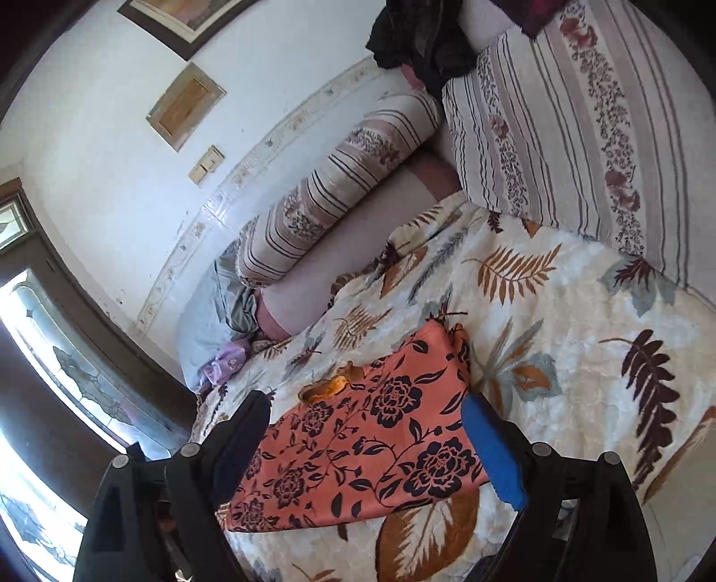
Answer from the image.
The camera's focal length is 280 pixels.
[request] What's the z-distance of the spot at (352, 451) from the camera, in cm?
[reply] 32.0 cm
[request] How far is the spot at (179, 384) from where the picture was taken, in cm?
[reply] 130.0 cm
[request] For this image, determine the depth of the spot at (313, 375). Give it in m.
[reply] 0.601 m
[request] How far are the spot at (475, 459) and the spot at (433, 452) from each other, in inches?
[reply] 2.0 in
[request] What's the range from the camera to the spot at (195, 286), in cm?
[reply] 112.4 cm
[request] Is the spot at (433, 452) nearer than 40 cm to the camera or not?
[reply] yes
